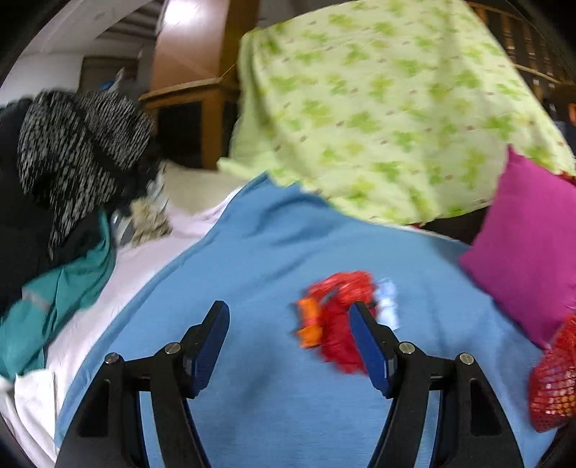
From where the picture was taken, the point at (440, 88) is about 23 in away.
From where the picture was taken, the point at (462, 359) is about 2 in away.
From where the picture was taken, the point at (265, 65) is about 28 in away.
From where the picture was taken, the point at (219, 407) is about 8 in away.
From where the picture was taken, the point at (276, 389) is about 9 in away.
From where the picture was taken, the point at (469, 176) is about 22 in away.
